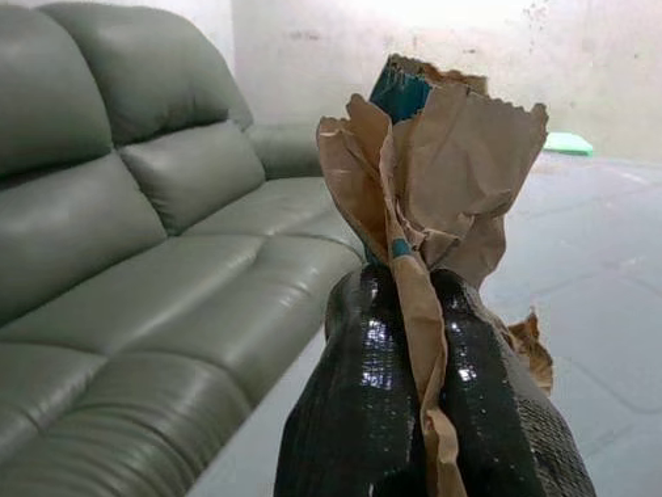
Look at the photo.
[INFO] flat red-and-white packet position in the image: no flat red-and-white packet visible
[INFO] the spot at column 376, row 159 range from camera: 0.11 m
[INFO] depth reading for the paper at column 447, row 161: 0.11 m
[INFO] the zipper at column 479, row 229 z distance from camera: not visible
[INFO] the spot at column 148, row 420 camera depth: 0.72 m
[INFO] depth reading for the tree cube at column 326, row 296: not in this picture
